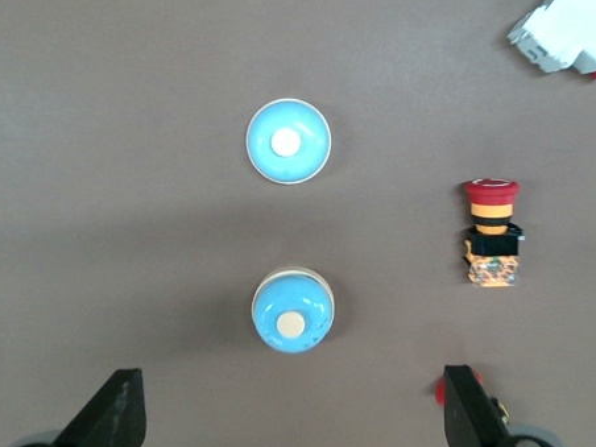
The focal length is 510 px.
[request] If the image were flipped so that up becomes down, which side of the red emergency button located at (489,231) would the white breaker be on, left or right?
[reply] Right.
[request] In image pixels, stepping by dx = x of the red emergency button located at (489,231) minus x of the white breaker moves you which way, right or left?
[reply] Left.
